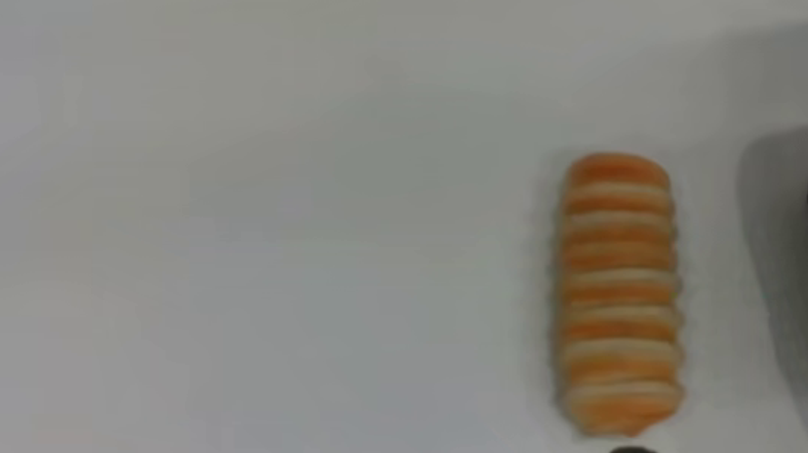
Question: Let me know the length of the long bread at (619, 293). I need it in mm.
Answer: 148

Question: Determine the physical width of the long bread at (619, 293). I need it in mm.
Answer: 62

